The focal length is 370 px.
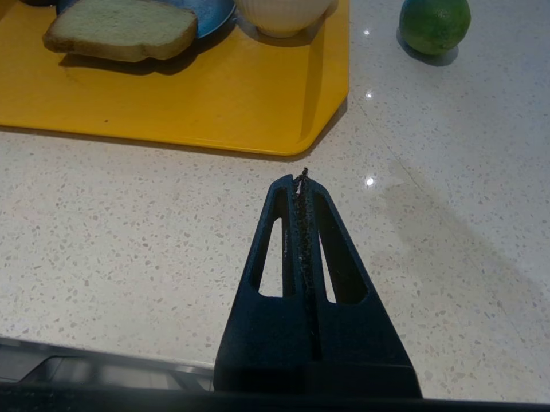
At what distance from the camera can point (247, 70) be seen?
392 millimetres

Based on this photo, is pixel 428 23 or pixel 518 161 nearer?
pixel 518 161

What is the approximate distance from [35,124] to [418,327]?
36.5cm

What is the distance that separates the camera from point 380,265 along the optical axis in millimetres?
283

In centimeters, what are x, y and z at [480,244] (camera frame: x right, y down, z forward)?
(16.4, 3.1, 29.8)

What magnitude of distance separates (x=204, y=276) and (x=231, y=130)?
0.475 feet

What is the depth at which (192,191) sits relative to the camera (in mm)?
308

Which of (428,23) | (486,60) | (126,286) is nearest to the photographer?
(126,286)

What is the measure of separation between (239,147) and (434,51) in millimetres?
242

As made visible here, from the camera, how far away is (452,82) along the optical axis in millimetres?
400

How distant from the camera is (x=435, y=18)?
378mm

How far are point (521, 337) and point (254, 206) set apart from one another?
214mm

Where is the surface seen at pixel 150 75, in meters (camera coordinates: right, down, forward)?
(-0.131, -0.137, 0.380)

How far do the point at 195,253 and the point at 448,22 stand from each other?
0.34 m

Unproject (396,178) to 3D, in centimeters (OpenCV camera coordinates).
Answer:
(10.6, -2.4, 32.8)

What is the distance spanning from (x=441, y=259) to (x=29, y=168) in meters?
0.35

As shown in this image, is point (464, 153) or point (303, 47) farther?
point (303, 47)

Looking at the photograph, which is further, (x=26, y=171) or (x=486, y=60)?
(x=486, y=60)

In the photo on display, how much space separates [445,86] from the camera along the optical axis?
396mm

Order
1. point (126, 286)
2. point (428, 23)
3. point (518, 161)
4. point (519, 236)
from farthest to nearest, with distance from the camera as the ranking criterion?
1. point (428, 23)
2. point (518, 161)
3. point (519, 236)
4. point (126, 286)

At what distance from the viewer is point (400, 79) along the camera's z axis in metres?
0.40

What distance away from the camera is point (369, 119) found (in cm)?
36.4

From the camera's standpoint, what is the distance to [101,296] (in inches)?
10.15
